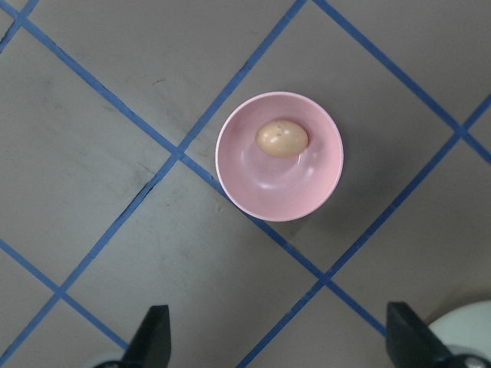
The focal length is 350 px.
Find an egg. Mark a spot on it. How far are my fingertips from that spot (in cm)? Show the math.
Where the fingertips would meet: at (275, 312), depth ~ 16.0 cm
Egg: at (281, 138), depth ~ 37.0 cm
Forward = object depth - fingertip depth = 37.0 - 16.0 = 21.0 cm
Right of the fingertips ~ 2.3 cm
Down from the fingertips ~ -10.5 cm
Total distance = sqrt(forward**2 + right**2 + down**2) = sqrt(21.0**2 + 2.3**2 + (-10.5)**2) = 23.6 cm
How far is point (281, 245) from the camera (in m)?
0.42
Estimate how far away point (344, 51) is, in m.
0.40
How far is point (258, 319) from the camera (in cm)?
42.9
